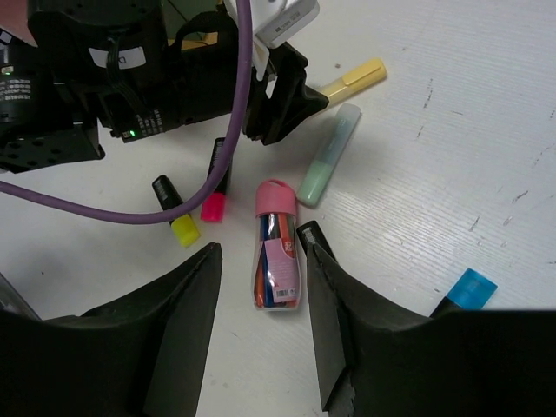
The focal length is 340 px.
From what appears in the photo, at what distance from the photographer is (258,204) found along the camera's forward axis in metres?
0.353

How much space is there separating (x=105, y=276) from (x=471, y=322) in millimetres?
504

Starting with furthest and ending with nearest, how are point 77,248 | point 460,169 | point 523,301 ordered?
point 77,248, point 460,169, point 523,301

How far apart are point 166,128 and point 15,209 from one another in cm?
48.0

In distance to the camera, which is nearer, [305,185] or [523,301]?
[523,301]

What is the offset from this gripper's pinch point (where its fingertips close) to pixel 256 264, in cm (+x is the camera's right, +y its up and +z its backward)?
(-1.5, -3.3, -18.3)

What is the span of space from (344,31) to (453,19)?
0.382ft

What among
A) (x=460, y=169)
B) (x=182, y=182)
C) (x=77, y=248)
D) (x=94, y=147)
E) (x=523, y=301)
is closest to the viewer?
(x=94, y=147)

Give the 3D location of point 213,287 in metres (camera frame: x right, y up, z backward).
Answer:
(-0.025, -0.028, -0.131)

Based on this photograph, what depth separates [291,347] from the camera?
0.342m

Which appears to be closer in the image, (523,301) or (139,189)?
(523,301)

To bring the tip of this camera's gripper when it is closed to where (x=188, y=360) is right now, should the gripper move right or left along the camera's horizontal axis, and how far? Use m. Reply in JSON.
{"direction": "left", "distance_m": 0.019}

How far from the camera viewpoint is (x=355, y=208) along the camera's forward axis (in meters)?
0.349

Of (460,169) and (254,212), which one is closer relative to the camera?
(460,169)

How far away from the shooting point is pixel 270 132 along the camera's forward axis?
12.33 inches

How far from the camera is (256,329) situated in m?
0.361

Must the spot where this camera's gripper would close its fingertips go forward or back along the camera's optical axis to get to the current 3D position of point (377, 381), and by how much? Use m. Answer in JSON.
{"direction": "back", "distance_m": 0.092}

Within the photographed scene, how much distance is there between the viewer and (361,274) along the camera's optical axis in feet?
1.090

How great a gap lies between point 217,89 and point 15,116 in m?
0.135

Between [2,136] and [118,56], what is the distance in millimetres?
101

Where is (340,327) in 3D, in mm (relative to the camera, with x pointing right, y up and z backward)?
(14, -25, -74)

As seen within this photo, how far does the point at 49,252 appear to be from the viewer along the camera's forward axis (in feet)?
1.697

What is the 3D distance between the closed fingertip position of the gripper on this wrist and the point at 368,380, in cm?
9.4

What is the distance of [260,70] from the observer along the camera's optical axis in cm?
24.6

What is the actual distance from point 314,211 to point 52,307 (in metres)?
0.409

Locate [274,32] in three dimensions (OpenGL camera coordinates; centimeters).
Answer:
(-0.3, 11.5, -21.5)

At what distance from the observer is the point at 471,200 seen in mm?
310
